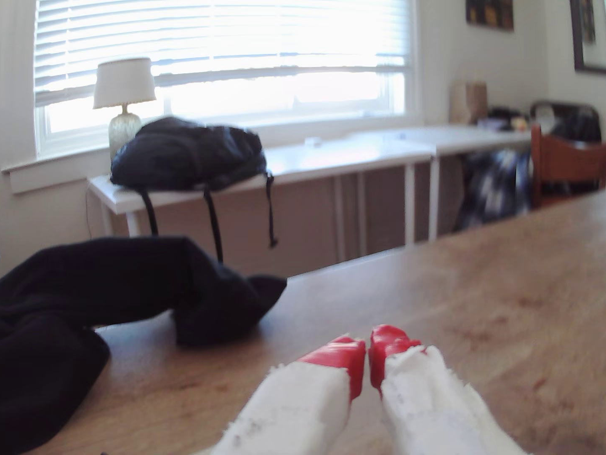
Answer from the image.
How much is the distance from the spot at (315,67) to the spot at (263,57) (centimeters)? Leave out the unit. 24.3
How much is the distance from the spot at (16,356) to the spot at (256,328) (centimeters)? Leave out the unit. 26.0
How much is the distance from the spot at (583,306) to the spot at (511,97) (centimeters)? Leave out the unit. 255.2
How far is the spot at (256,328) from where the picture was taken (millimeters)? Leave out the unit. 529
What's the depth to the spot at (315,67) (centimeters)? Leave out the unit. 214.9
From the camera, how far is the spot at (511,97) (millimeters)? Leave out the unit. 2768
